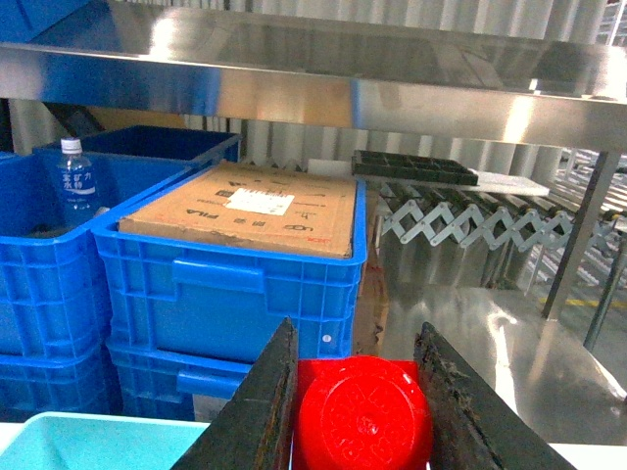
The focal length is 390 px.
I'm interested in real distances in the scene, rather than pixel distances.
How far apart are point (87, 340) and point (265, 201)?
316 mm

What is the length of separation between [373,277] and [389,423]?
38.60 inches

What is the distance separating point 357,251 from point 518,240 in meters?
1.164

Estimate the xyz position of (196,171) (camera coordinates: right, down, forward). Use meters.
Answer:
(-0.254, -0.152, 0.818)

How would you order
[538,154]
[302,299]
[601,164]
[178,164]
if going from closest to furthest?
[302,299]
[178,164]
[601,164]
[538,154]

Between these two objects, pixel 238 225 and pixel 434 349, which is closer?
pixel 434 349

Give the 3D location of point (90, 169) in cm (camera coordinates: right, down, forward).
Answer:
(-42.0, -13.9, 72.3)

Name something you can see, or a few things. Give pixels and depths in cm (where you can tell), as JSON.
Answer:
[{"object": "blue box", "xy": [87, 441], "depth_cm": 34.2}, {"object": "red block", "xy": [364, 415], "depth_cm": 7.6}, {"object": "shelf", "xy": [489, 332]}, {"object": "folding conveyor", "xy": [470, 220], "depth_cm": 140.8}]

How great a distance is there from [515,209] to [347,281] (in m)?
1.207

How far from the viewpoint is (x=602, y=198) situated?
43.16 inches

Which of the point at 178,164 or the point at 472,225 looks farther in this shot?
the point at 472,225

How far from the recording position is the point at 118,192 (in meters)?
0.802

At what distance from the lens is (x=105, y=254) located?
454 mm

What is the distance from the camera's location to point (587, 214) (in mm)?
1121

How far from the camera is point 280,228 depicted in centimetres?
53.9

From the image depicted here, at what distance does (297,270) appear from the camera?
0.438 meters

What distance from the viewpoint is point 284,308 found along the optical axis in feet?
1.507

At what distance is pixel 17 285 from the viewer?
432 mm
